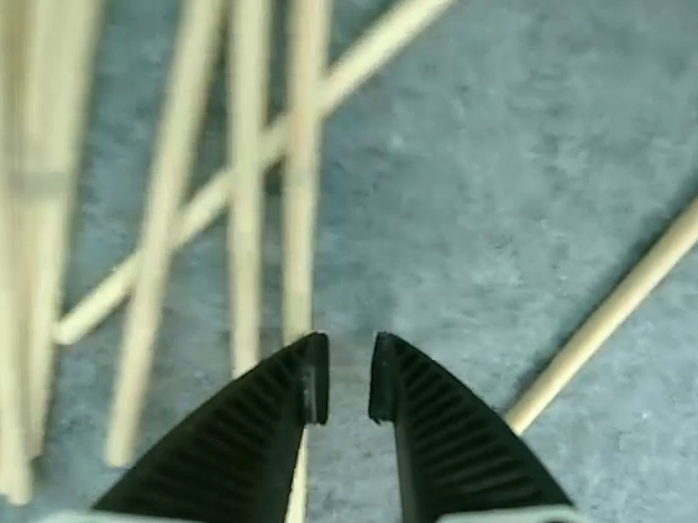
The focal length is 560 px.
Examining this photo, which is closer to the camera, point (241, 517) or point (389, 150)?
point (241, 517)

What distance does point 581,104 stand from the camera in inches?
4.35

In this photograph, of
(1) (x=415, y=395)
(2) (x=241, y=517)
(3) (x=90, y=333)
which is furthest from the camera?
(3) (x=90, y=333)

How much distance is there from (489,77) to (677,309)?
0.071 meters

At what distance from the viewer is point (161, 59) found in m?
0.112

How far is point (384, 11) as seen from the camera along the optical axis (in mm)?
104

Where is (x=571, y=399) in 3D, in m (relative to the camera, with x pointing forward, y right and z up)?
(0.141, 0.057, -0.035)

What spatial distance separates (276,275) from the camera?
130mm

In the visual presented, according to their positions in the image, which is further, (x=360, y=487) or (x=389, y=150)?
(x=360, y=487)

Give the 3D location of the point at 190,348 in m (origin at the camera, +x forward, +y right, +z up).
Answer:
(0.139, -0.039, -0.021)

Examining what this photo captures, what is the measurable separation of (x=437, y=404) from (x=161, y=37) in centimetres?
8.8

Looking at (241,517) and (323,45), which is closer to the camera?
(241,517)

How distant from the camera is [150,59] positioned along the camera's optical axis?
112 mm

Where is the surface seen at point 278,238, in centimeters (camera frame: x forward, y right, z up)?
(12.7, -1.6, 0.5)

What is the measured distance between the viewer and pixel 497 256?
12.5cm

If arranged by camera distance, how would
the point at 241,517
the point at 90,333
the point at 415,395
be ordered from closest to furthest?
the point at 241,517, the point at 415,395, the point at 90,333

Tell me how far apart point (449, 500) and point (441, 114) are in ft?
0.236

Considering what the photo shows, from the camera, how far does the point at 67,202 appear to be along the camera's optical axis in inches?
4.91

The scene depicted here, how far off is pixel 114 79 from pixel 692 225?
0.125 meters

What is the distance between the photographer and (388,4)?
0.340 ft

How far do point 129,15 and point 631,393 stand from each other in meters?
0.143

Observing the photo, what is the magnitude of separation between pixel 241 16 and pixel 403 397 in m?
0.078

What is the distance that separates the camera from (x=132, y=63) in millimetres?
112
